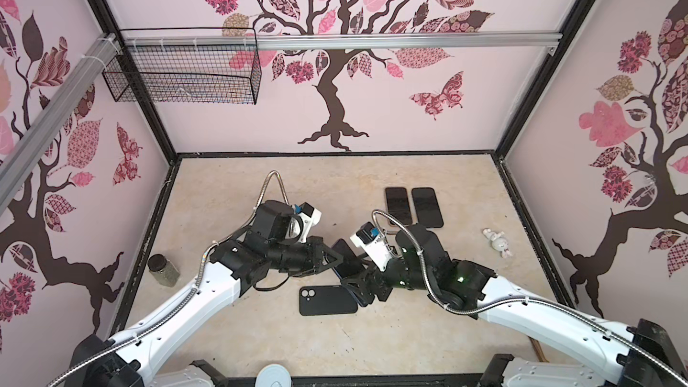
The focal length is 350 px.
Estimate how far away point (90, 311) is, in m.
0.845
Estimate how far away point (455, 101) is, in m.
1.151
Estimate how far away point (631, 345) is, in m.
0.422
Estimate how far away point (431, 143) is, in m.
1.238
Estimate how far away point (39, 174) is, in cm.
69.1
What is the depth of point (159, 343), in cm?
43.7
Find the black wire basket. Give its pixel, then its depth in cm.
(153, 64), 96.7 cm
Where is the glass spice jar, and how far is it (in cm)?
(161, 269), 86.3 cm
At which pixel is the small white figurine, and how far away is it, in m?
(499, 243), 0.979 m
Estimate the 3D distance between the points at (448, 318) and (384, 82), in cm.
69.9
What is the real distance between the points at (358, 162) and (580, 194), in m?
0.641
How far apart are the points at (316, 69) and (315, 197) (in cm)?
39.5
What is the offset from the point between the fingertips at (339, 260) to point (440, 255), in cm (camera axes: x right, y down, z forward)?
16.6, -4.1, -15.5
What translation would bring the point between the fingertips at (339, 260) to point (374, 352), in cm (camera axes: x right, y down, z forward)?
8.8, 23.5, 7.6
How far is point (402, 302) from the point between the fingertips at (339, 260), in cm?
26.7
